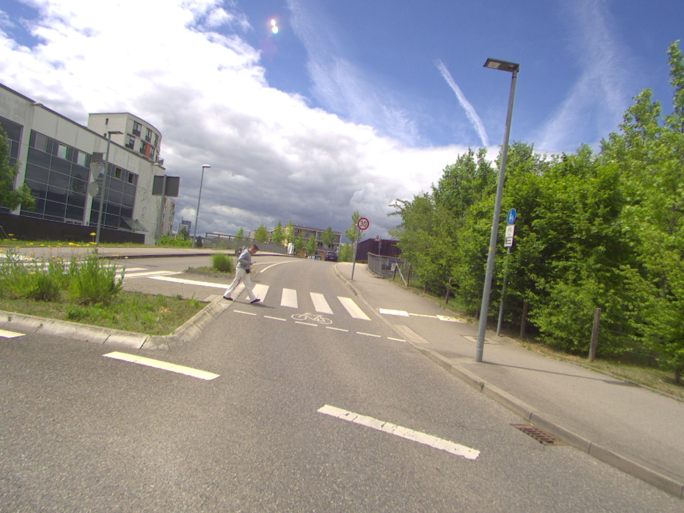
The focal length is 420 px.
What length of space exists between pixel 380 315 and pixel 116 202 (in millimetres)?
40617

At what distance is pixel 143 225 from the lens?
1928 inches

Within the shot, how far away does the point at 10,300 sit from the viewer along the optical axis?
23.7 ft

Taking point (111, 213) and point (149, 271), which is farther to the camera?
point (111, 213)

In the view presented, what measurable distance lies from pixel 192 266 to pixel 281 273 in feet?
14.2

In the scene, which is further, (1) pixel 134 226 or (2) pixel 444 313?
(1) pixel 134 226

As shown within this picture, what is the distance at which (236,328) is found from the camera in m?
7.79

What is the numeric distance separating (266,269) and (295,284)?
17.1 feet

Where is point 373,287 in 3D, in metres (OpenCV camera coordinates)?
(1.37, 1.33, 18.55)

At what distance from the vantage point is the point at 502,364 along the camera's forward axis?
749 centimetres

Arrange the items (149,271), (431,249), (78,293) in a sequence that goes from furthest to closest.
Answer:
(431,249) > (149,271) > (78,293)

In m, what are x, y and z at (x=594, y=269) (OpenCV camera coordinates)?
(5.53, 0.27, 9.36)

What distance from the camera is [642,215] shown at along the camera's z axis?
9.36 m

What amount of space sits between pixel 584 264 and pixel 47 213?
38850 mm

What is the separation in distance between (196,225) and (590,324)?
27.7m

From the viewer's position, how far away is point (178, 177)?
26681 millimetres

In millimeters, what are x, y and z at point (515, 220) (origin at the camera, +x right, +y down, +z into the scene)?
(4558, -898, 11221)

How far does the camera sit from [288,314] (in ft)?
33.6

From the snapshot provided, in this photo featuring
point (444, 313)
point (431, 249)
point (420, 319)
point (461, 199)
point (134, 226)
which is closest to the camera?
point (420, 319)

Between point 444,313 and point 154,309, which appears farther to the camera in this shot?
point 444,313

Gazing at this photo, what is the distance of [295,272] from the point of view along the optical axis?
2272 cm

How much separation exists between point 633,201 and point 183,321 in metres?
10.5

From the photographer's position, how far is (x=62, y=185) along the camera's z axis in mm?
35600
